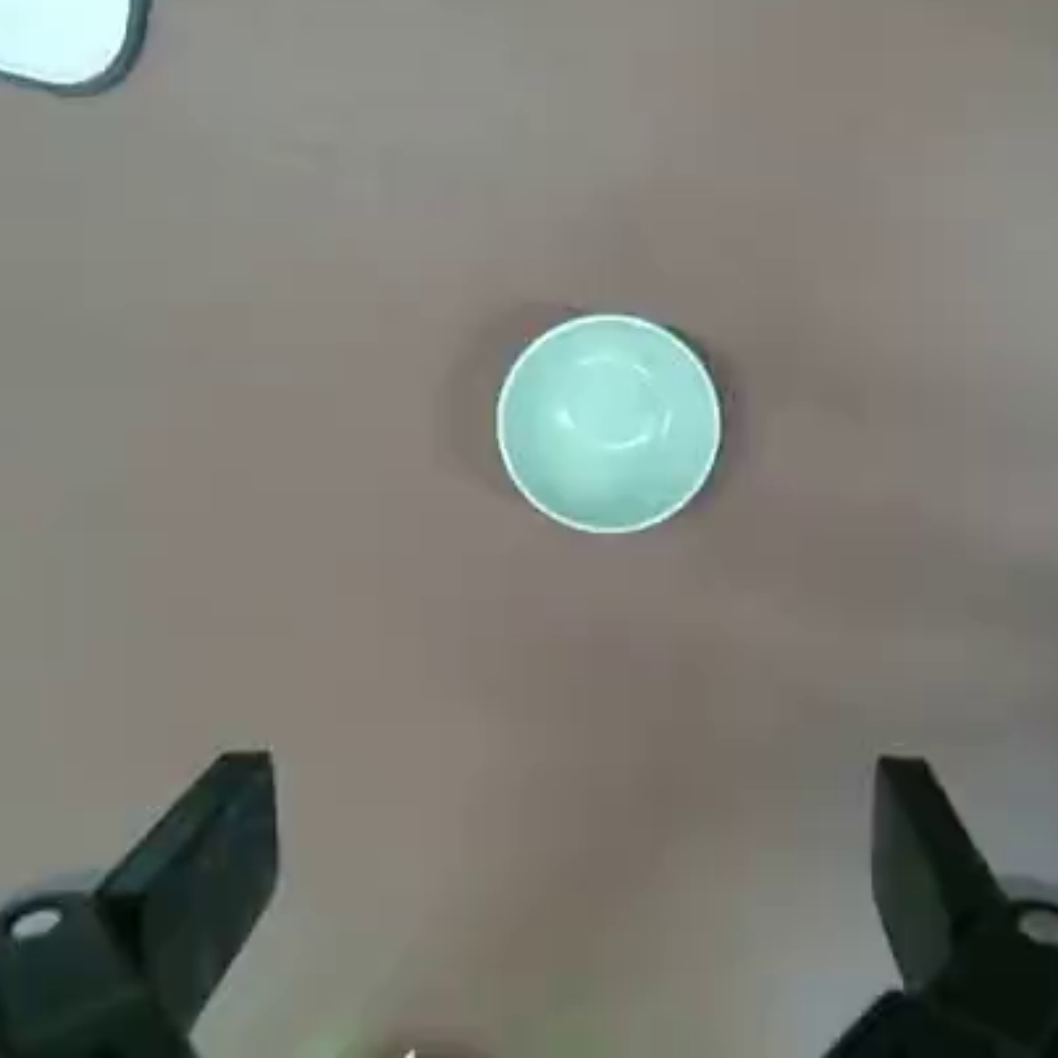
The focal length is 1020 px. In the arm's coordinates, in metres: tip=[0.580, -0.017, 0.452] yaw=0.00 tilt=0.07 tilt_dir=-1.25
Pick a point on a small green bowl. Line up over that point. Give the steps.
Small green bowl: at (610, 418)
Spot straight below the gripper: (617, 384)
Error right in the image ≈ -0.004 m
Error up in the image ≈ -0.021 m
Image right, in the arm's axes = (cos(yaw), sin(yaw)) = (cos(0.00), sin(0.00)) = (1.000, 0.000)
Image up, in the arm's axes = (-sin(yaw), cos(yaw)) = (0.000, 1.000)
Move = error right × image right + error up × image up = -0.004 × (1.000, 0.000) + (-0.021) × (0.000, 1.000) = (-0.004, -0.021) m
New position = tip + move = (0.580, -0.017) + (-0.004, -0.021) = (0.576, -0.038) m
Length of the move = √((-0.004)² + (-0.021)²) = 0.021 m
Lined up to begin with (within 0.02 m)? 0.021 ≥ 0.02, so no
